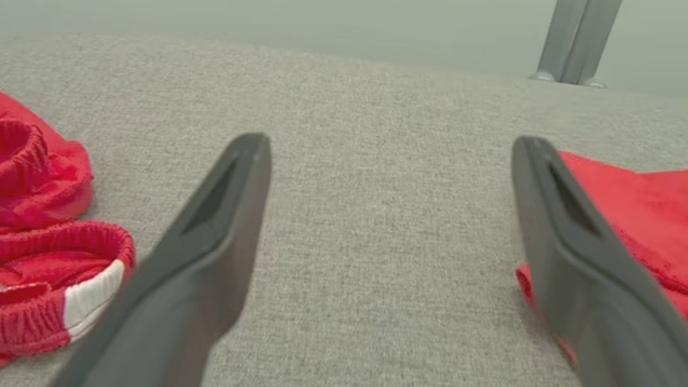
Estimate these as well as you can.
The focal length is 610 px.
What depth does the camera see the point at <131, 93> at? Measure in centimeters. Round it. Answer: Roughly 35 cm from the viewpoint.
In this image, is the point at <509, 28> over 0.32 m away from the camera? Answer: yes
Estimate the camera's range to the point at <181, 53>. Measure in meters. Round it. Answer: Around 0.41 m.
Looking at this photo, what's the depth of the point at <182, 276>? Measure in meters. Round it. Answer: About 0.08 m.
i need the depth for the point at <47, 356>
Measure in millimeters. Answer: It's roughly 215 mm from the lens.
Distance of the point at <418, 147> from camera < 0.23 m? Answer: no
